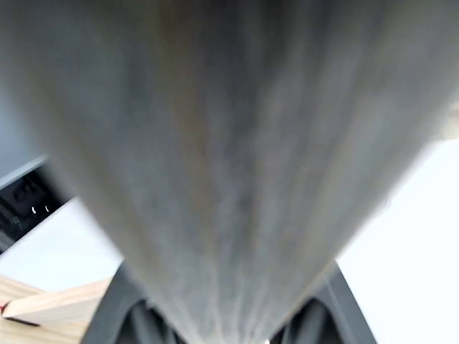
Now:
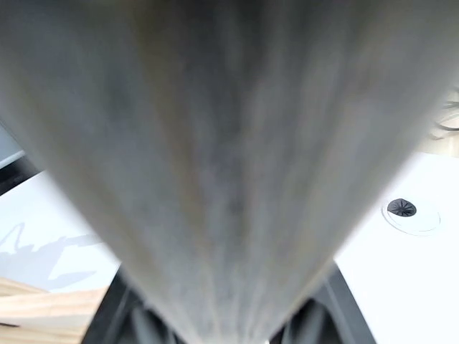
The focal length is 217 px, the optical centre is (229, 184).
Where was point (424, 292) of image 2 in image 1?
[385, 264]
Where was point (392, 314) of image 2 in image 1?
[364, 291]
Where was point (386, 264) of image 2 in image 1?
[349, 249]
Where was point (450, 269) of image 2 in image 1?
[400, 239]
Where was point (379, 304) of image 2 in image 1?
[352, 286]
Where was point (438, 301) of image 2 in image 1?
[398, 268]
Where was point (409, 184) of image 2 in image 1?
hidden
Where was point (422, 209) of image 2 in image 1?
hidden
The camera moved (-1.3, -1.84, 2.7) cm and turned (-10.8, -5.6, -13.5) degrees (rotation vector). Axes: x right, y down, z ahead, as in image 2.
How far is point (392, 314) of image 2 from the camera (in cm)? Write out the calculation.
Match in image 1: (364, 291)
Lens distortion: small
Corrected for the turn = (364, 291) rotated by (10.8, 5.6, 13.5) degrees = (358, 278)
Shift in y = 278 − 314 = -36 px
Pixels from centre = 278 − 184 = 94 px
Depth = (focal length × move down − pixels from centre × move ahead) ÷ shift = (217 × (-1.84) − 94 × 2.7) ÷ (-36) = (-399.28 − 253.8) ÷ (-36) = -653.08 ÷ (-36) = 18.1 cm
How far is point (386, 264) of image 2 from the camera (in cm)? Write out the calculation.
Match in image 1: (349, 249)
Lens distortion: small
Corrected for the turn = (349, 249) rotated by (10.8, 5.6, 13.5) degrees = (357, 237)
Shift in x = 357 − 386 = -29 px
Pixels from centre = 357 − 229 = 128 px
Depth = (focal length × move right − pixels from centre × move ahead) ÷ shift = (217 × (-1.3) − 128 × 2.7) ÷ (-29) = (-282.1 − 345.6) ÷ (-29) = -627.7 ÷ (-29) = 21.6 cm
